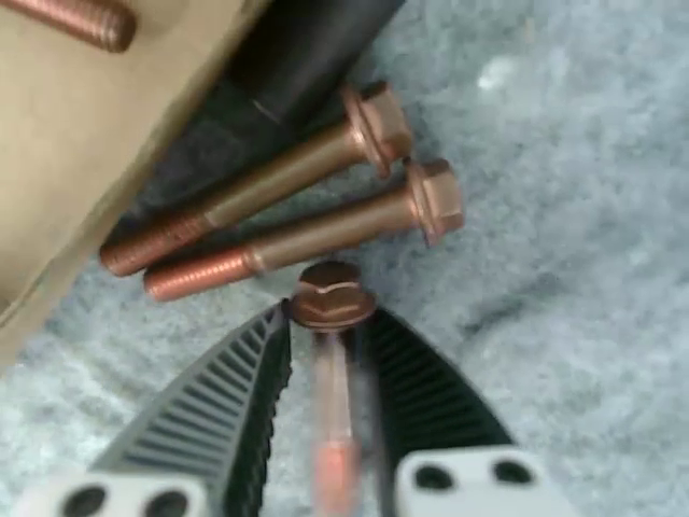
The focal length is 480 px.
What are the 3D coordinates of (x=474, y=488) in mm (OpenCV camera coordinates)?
(19, 33, 72)

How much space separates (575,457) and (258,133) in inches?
4.83

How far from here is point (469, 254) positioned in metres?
0.123

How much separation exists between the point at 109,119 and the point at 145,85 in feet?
0.042

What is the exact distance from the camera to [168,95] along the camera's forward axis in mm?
116

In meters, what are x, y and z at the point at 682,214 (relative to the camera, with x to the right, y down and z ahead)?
(0.079, -0.011, 0.113)

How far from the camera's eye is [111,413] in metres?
0.145

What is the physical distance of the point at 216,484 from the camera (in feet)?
0.248

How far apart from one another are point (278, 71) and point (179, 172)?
0.039 metres

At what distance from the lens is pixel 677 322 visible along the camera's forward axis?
12.2 centimetres

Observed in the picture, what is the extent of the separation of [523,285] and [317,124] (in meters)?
0.066

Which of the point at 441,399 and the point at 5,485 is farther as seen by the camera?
the point at 5,485

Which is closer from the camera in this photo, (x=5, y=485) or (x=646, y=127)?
(x=646, y=127)

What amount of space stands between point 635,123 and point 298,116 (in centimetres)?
7.5

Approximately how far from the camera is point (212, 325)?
13.5 cm

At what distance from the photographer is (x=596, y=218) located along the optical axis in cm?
11.7

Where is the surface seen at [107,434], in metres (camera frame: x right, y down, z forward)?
(-0.071, 0.052, 0.147)

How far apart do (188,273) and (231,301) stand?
16 millimetres

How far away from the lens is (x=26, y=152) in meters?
0.123

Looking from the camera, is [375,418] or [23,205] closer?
[375,418]

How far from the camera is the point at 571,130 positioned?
0.112m
